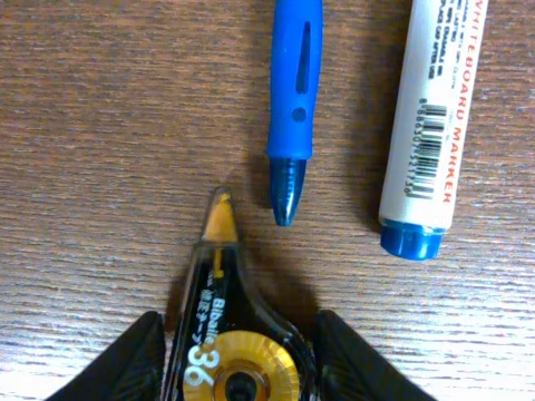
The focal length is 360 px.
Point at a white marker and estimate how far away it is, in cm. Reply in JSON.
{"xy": [447, 21], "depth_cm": 7.7}
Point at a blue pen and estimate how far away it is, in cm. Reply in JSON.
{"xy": [295, 60], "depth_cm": 8.4}
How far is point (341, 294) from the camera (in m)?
0.100
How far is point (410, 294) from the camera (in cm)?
9.9
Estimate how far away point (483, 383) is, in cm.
10.0
